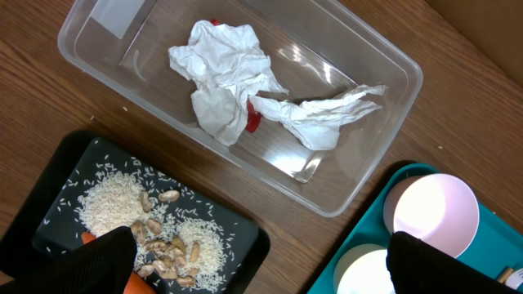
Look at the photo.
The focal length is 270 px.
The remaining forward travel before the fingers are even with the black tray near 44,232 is seven inches.
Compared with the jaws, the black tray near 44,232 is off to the left.
